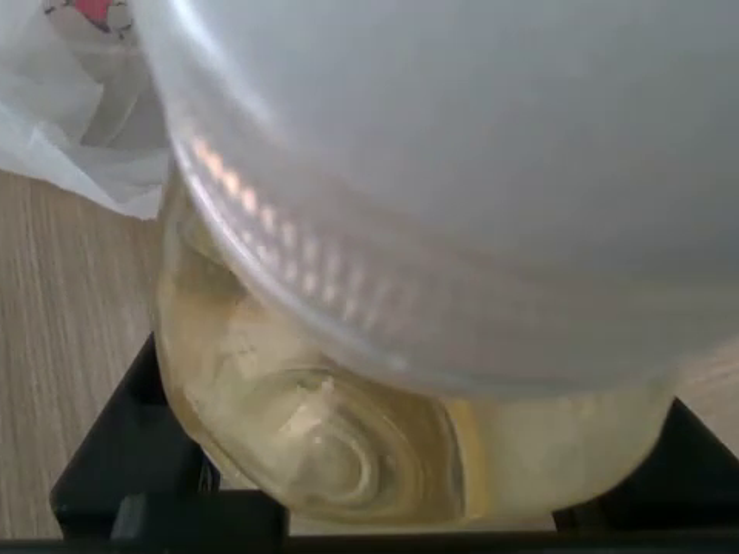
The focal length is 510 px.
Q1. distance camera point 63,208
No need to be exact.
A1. 28 centimetres

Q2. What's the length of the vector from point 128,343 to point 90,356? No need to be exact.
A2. 2 centimetres

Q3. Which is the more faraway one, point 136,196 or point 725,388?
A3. Point 725,388

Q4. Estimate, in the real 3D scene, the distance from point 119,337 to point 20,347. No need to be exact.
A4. 5 centimetres

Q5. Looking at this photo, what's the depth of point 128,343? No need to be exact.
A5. 26 centimetres

